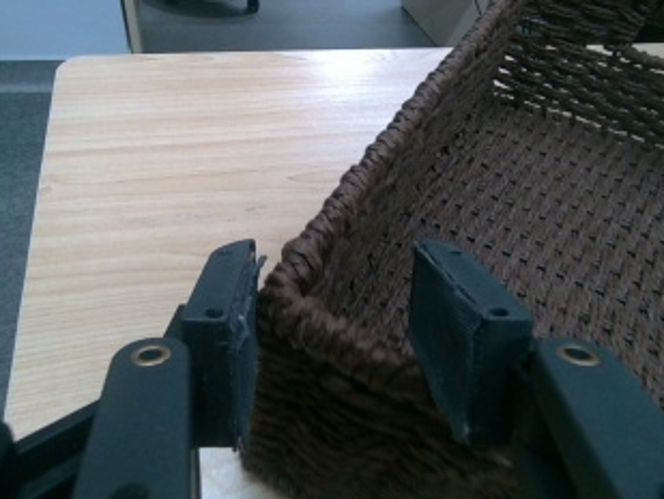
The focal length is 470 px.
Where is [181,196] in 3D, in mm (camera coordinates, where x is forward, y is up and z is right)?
(293, 34, -97)

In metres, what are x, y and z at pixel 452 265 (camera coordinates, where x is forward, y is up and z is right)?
(0.093, -0.003, 0.023)

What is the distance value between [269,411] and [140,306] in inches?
4.58

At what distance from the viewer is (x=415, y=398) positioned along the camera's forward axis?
0.10 metres

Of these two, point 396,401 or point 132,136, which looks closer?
point 396,401

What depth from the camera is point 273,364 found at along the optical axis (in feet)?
0.41

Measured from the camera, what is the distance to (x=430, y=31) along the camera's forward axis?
74.51 inches

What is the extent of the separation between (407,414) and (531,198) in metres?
0.25

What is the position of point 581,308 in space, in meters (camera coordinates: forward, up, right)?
(0.263, -0.032, 0.133)

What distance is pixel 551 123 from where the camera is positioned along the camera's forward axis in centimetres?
37.7

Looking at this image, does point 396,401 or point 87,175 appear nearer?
point 396,401

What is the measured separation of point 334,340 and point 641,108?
0.36 metres

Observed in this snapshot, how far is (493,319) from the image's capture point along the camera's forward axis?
0.07 metres

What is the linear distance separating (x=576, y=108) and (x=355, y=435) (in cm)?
34.2

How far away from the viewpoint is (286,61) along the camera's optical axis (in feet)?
1.41

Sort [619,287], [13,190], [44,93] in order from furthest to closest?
[44,93] → [13,190] → [619,287]

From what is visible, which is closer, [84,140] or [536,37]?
[84,140]

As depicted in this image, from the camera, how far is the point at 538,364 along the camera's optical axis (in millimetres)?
71

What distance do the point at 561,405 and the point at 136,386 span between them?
0.06 metres

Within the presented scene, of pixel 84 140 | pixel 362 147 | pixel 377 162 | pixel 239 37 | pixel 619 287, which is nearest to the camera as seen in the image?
pixel 377 162

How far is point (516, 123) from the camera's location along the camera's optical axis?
0.37 m

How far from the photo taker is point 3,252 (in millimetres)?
941

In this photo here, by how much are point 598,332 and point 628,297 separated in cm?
3.6
